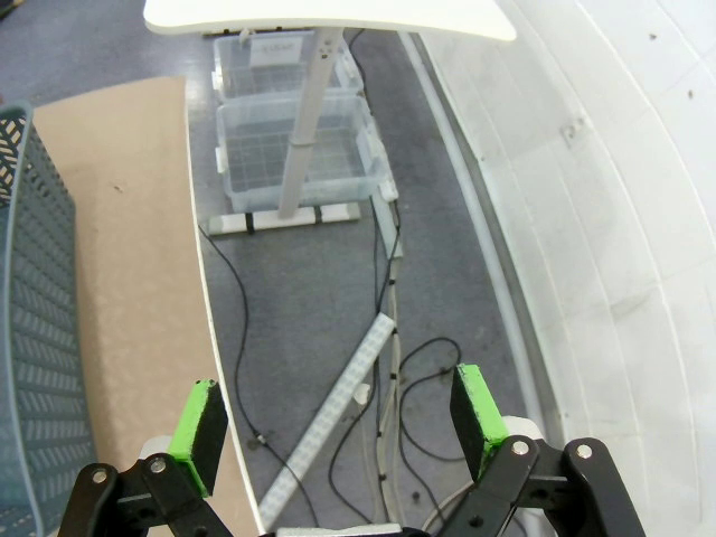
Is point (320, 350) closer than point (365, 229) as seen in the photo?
Yes

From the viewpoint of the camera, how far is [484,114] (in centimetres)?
141.3

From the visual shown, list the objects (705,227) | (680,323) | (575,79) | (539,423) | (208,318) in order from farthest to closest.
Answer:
(539,423) > (575,79) > (680,323) > (705,227) > (208,318)

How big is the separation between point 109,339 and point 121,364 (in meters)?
0.024

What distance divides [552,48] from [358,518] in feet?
5.090

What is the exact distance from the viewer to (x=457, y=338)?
1.338 metres

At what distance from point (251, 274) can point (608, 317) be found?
1.086 meters

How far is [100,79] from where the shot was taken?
1.332 meters

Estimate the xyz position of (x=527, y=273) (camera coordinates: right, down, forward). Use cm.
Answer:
(59.5, -2.3, 134.9)

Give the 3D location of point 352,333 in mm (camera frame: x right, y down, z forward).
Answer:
(-15, 167, 1263)

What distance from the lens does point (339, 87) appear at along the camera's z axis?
1436 mm

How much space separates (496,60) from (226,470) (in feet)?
4.921

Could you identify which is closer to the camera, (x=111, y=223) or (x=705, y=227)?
(x=111, y=223)

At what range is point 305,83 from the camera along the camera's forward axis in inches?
28.78

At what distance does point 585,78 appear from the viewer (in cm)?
93.3

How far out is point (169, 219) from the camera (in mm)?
334

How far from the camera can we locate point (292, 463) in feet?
3.571

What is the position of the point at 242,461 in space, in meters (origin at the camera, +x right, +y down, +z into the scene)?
(-0.091, 0.143, 0.291)

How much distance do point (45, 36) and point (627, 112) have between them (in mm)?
2480

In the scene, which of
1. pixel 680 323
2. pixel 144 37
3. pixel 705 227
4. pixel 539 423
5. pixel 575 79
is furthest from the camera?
pixel 144 37

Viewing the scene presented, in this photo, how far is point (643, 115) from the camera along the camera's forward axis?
787 millimetres

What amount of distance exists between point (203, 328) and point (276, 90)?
139.2 cm

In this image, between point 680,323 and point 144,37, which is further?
point 144,37
